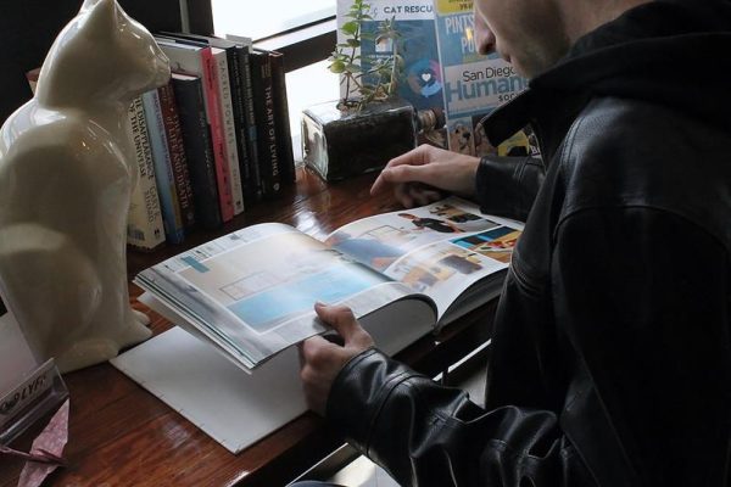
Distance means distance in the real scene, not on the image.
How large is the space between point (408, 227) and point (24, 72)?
587 millimetres

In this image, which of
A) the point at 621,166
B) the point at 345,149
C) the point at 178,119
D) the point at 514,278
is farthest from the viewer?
the point at 345,149

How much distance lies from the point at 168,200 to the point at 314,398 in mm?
447

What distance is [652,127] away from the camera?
668mm

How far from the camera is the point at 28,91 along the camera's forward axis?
47.1 inches

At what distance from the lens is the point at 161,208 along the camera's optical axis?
1.17 metres

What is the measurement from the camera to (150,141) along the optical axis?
3.75ft

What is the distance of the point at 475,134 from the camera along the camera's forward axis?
1433 mm

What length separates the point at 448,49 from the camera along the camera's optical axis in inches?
55.7

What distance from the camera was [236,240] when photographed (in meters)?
1.06

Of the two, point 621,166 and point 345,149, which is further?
point 345,149

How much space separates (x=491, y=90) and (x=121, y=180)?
762mm

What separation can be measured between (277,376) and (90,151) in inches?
12.0

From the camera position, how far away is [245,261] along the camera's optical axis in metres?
1.01

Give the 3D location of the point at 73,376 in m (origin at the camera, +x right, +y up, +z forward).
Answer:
(-0.32, -0.15, 0.91)

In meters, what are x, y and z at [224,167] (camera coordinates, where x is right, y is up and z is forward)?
(-0.21, 0.11, 1.23)

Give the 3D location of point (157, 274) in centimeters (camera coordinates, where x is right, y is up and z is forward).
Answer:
(-24, -4, 97)

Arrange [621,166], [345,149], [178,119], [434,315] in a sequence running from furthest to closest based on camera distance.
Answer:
[345,149]
[178,119]
[434,315]
[621,166]

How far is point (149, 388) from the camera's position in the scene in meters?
0.89

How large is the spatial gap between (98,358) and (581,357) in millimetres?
532

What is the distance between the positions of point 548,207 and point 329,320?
0.28 metres

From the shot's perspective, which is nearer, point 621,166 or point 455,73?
point 621,166
